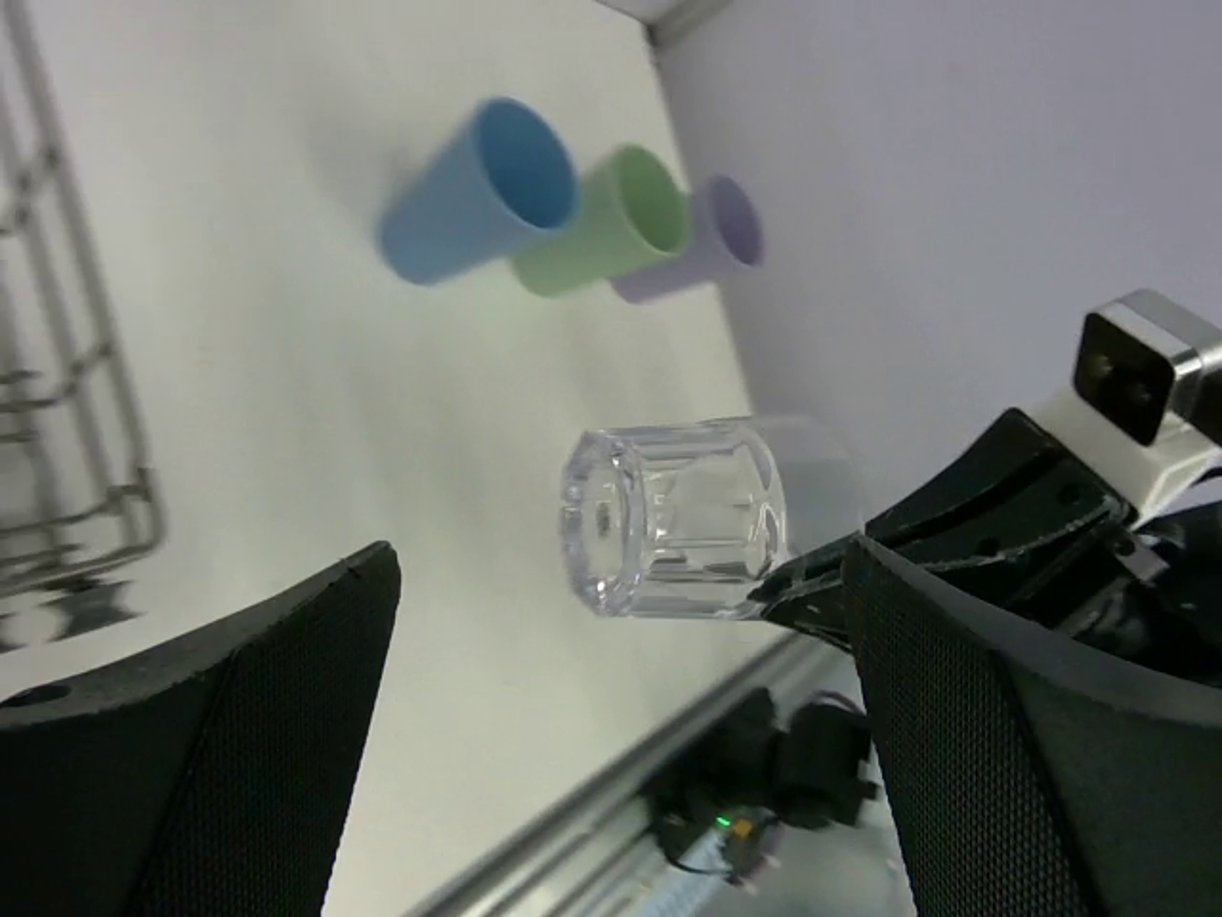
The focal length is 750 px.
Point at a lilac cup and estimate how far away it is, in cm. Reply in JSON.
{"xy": [715, 237], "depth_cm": 60.9}
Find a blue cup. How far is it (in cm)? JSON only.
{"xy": [468, 214], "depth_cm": 44.8}
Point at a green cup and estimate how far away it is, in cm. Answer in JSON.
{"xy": [631, 234], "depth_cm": 52.6}
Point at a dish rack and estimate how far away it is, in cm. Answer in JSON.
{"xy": [79, 495], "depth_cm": 35.6}
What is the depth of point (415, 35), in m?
0.582
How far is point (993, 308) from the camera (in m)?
0.729
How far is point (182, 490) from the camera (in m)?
0.391
